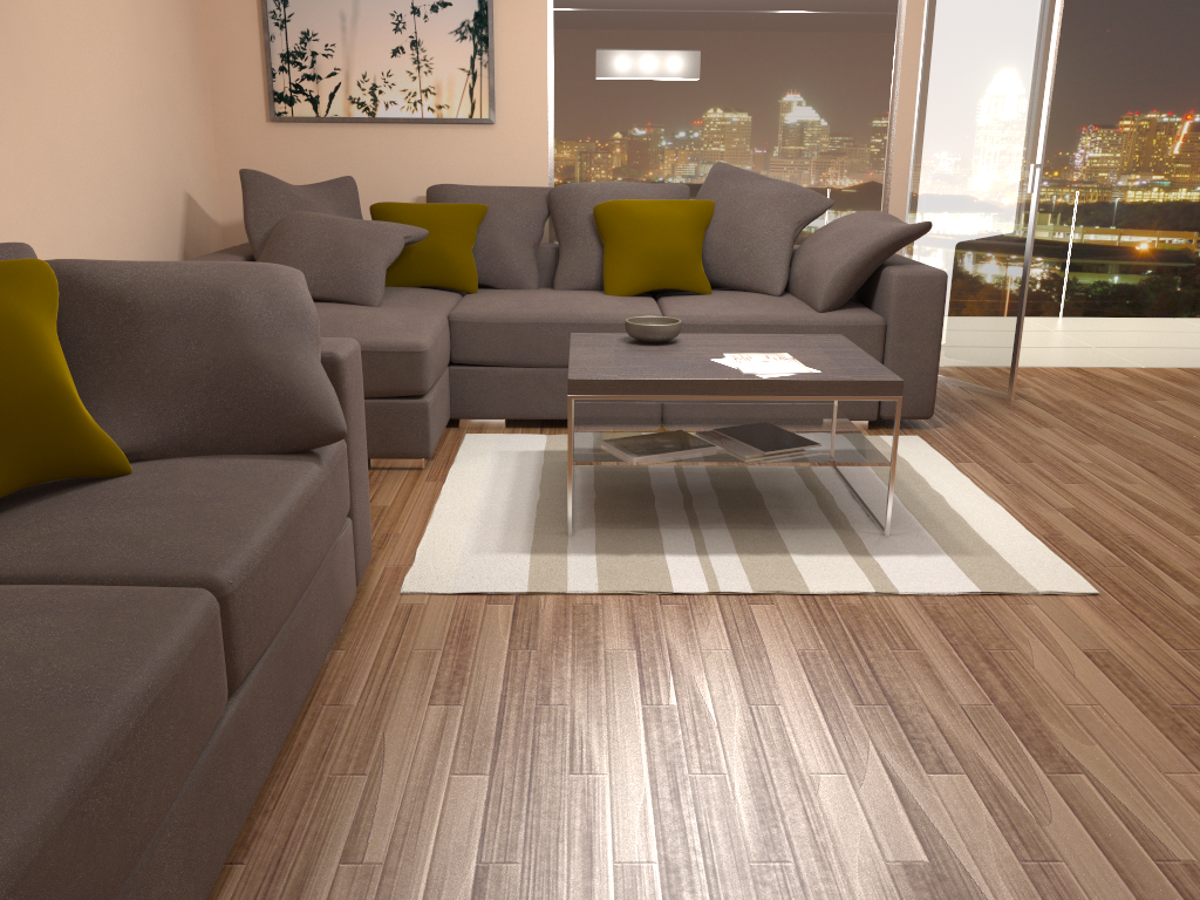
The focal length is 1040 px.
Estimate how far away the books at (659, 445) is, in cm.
368.0
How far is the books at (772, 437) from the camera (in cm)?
375.7
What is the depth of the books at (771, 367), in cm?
363.7
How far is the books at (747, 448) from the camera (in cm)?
374.1
